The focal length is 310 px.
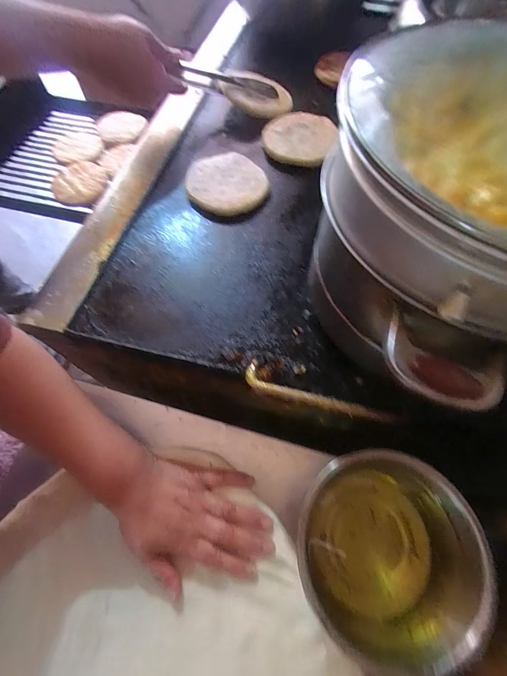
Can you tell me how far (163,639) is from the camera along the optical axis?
12.13 inches

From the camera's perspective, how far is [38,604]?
309 mm

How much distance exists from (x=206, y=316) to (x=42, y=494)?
27.9 cm

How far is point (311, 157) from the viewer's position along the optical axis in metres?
0.459

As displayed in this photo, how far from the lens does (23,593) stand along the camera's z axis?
312mm

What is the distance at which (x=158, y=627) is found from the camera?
311mm

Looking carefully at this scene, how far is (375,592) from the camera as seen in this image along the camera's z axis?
1.008 feet

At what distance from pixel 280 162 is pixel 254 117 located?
10.9cm

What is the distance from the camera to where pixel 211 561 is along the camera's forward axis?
1.053 feet

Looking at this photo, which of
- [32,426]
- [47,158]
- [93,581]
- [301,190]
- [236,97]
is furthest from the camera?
[47,158]

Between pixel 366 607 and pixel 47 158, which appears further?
pixel 47 158

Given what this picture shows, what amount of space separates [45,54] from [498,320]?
0.770 meters

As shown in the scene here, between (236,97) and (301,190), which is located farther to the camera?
(236,97)

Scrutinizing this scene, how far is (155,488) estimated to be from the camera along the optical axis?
1.080 ft

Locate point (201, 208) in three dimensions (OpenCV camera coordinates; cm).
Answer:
(-7.4, -18.4, 43.8)

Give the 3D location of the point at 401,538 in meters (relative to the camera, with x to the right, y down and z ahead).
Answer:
(0.157, 0.213, 0.327)

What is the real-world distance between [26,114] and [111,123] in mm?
221

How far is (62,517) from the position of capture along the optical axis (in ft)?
1.142

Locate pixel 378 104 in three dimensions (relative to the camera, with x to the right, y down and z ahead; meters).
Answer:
(0.102, -0.190, 0.251)

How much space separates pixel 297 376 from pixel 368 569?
212 millimetres

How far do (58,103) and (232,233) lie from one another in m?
0.785

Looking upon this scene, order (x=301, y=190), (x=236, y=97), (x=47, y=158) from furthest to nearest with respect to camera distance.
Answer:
1. (x=47, y=158)
2. (x=236, y=97)
3. (x=301, y=190)

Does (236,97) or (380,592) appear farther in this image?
(236,97)
